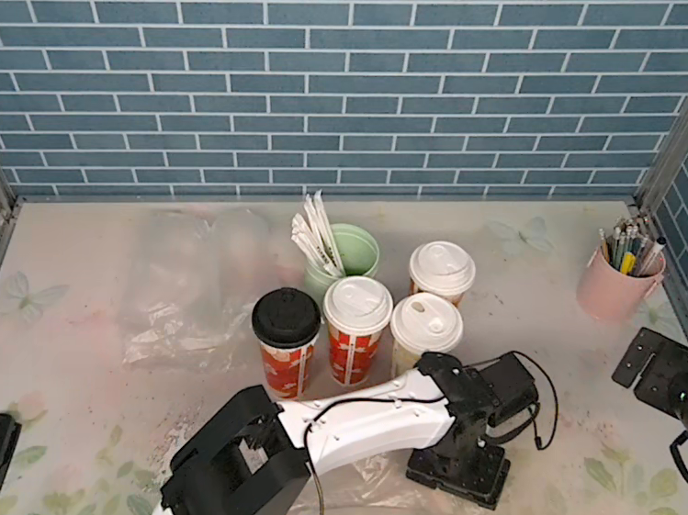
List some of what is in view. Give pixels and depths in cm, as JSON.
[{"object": "pencils in bucket", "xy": [636, 247], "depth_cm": 96.6}]
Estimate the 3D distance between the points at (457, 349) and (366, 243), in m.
0.23
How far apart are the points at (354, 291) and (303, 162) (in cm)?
39.9
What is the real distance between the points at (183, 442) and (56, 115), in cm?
58.4
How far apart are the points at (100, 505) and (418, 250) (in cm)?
54.0
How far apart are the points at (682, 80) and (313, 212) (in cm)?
63.7
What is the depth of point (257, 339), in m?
0.86
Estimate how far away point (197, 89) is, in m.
1.09
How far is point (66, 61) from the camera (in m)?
1.05
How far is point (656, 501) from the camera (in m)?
0.89
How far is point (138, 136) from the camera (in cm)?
116.1
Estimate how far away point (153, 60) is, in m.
1.05
